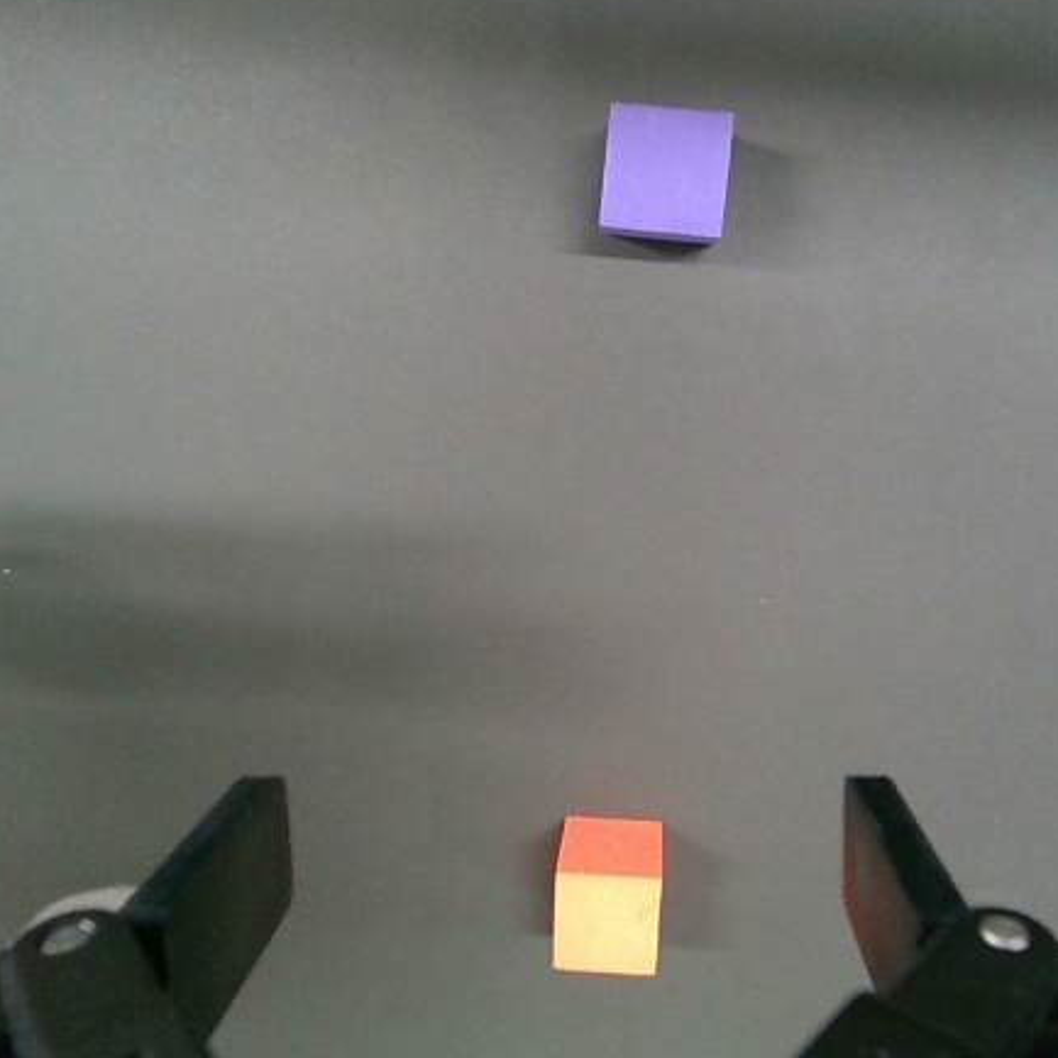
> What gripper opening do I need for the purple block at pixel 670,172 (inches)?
~2.4 inches
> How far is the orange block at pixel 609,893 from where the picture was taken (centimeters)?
~53.1 centimeters
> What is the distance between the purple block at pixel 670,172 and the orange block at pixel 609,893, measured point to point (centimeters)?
~39.1 centimeters
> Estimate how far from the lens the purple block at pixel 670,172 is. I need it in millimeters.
~463 millimeters
